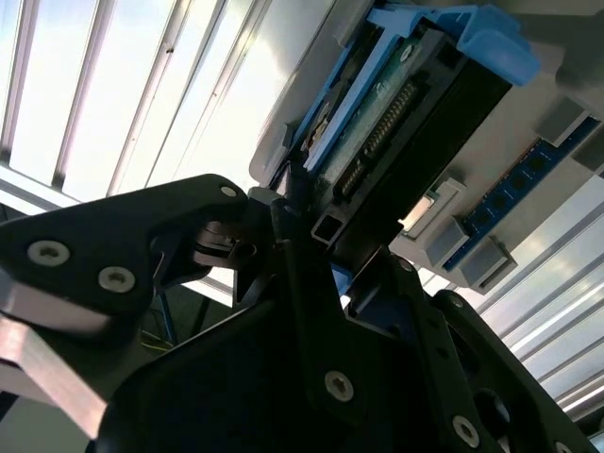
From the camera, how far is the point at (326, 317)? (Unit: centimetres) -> About 8.1 centimetres.
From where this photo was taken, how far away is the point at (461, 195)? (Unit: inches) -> Approximately 10.1 inches.
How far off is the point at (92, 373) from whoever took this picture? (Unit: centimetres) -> 6.3 centimetres.
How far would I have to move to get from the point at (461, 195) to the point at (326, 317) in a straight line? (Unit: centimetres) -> Somewhere around 20.8 centimetres.
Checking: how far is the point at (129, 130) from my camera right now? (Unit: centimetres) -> 26.2 centimetres or so.
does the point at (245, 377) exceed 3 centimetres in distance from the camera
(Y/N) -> Y
